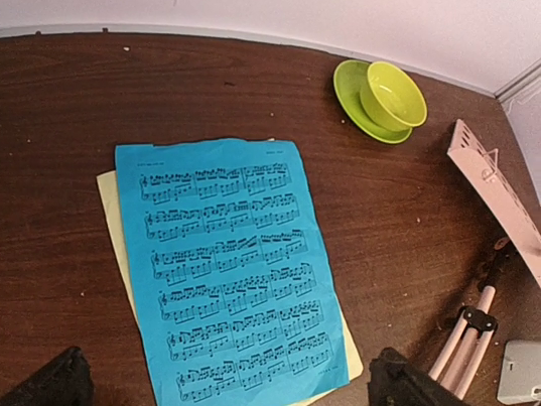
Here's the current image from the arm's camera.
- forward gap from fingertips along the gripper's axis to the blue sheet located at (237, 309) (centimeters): 18.4
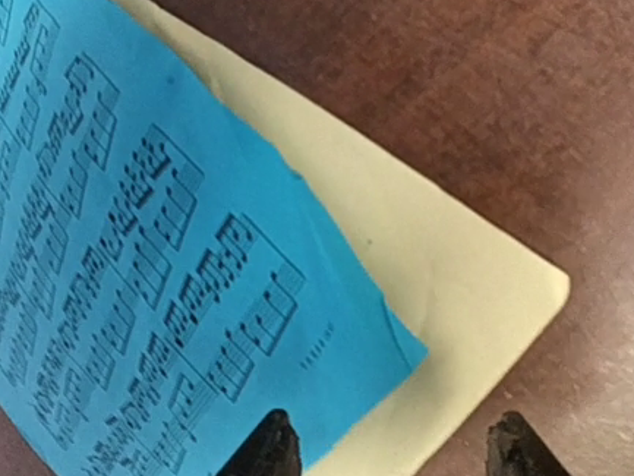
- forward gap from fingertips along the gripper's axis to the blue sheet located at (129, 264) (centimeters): 5.4
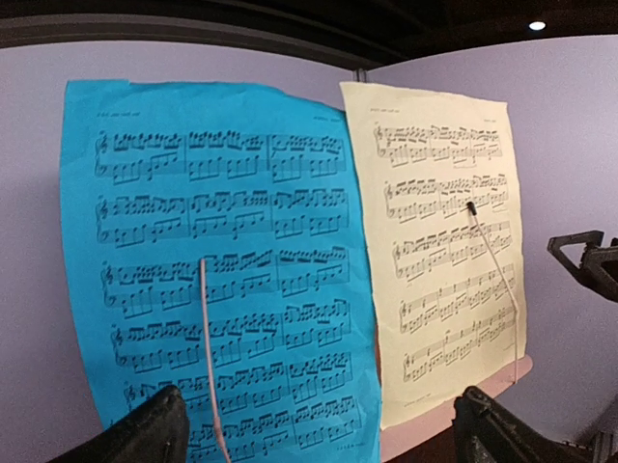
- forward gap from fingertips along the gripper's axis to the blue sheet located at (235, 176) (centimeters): 13.3
